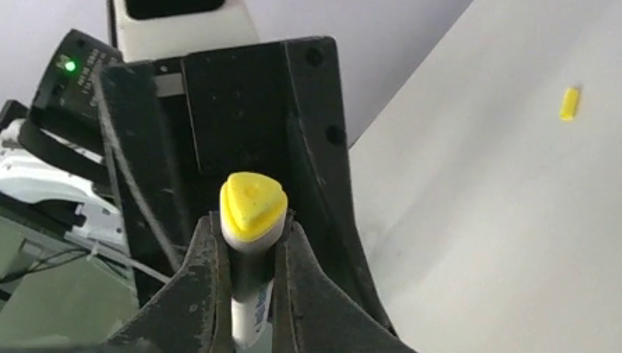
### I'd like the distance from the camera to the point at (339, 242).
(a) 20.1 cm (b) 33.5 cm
(a)

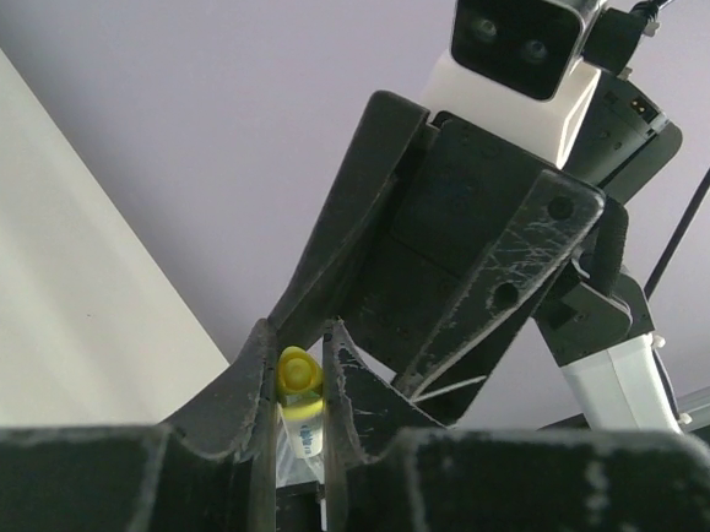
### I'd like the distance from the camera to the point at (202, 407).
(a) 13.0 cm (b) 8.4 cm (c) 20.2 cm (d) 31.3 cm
(b)

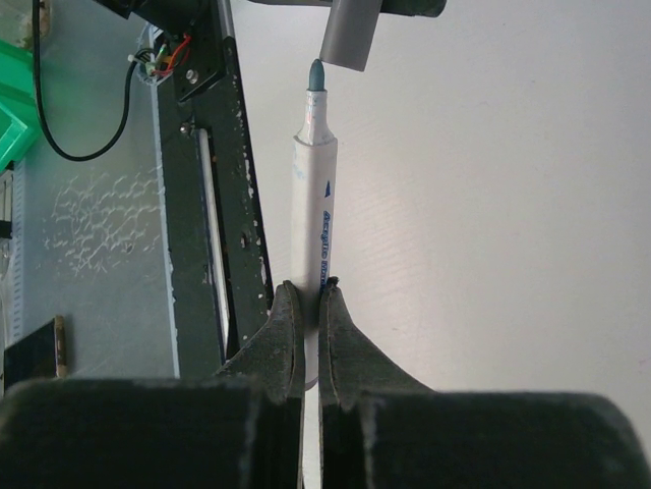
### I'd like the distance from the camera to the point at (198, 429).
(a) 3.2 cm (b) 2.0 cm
(a)

